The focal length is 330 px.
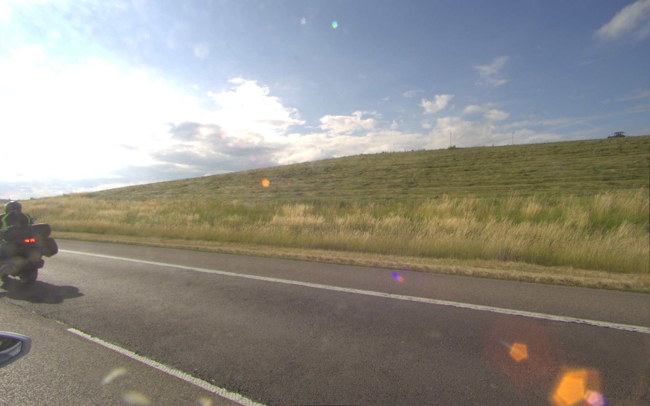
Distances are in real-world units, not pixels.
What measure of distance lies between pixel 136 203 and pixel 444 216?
41.1 meters

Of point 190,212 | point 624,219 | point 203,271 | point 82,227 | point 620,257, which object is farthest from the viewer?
point 190,212

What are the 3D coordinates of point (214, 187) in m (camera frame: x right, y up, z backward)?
(-18.85, 3.51, -56.63)

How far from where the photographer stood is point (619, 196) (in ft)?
64.6

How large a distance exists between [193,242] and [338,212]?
1109 cm

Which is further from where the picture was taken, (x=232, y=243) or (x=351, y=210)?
(x=351, y=210)

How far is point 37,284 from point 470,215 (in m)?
17.6

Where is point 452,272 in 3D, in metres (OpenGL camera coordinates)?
(3.22, -1.53, -8.39)

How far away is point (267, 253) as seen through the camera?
12.1m

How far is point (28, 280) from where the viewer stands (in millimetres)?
7310

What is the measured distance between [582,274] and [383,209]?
43.1 ft

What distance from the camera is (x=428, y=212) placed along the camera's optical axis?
19750 mm

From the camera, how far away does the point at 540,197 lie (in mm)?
21410

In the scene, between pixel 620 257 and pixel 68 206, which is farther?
pixel 68 206

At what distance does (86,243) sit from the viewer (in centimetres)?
1705

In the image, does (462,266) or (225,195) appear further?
(225,195)

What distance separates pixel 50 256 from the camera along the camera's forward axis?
21.4ft

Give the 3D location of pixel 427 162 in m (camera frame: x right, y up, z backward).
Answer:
(17.20, 7.55, -55.98)

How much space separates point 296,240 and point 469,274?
869cm

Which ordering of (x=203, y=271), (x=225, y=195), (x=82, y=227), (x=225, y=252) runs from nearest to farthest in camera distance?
(x=203, y=271)
(x=225, y=252)
(x=82, y=227)
(x=225, y=195)

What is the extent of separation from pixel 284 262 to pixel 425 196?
72.3 feet

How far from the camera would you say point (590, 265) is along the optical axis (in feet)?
30.8

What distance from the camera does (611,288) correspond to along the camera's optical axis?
6.75 meters
